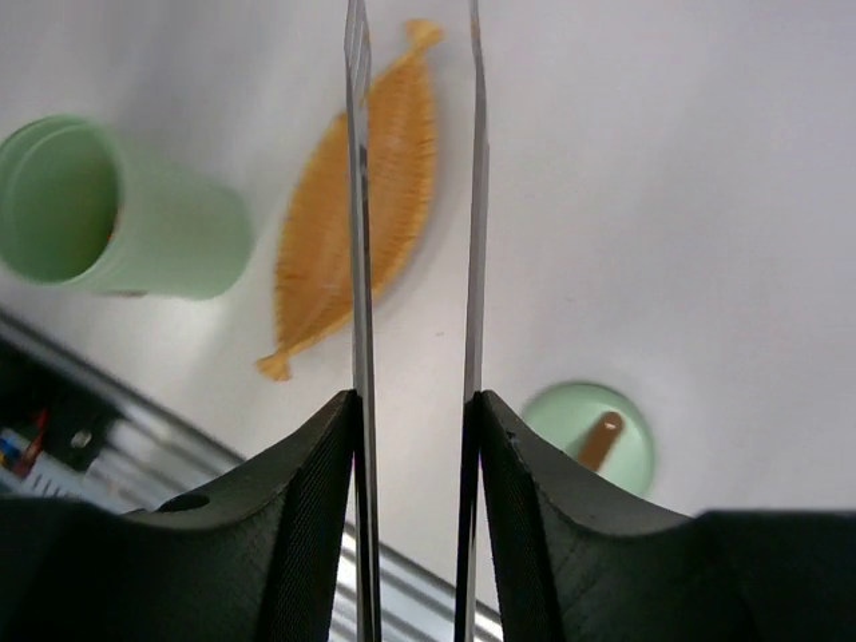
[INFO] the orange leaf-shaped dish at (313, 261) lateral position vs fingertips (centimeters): left: 9.1
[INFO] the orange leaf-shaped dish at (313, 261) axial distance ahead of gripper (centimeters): 24.2
